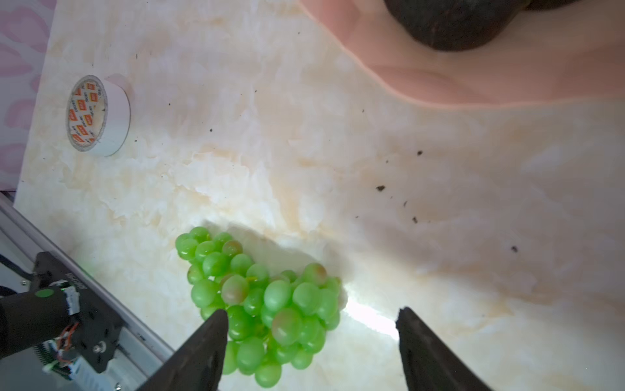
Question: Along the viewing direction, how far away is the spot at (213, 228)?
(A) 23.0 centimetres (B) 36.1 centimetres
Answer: A

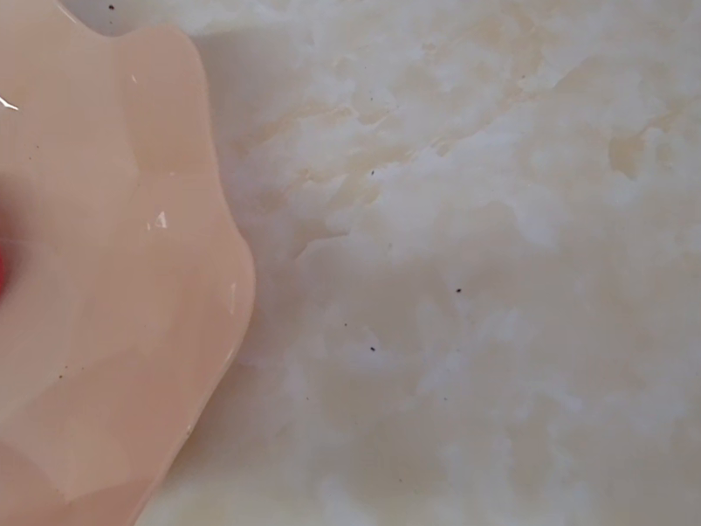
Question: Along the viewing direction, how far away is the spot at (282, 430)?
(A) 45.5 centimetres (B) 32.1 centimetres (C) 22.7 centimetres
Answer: C

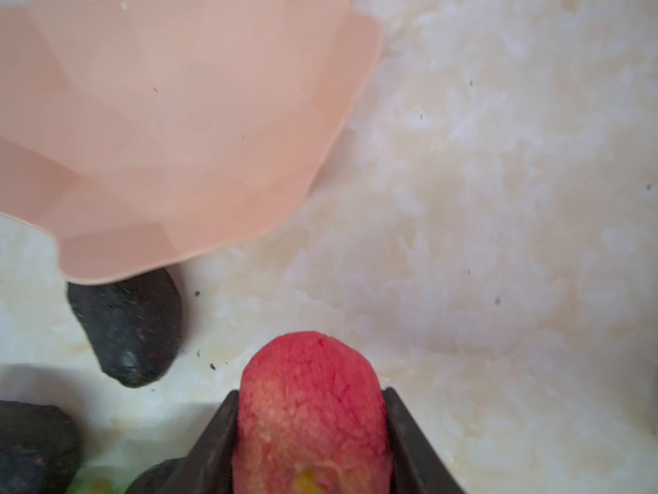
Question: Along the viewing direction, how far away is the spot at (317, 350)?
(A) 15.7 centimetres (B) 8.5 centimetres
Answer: B

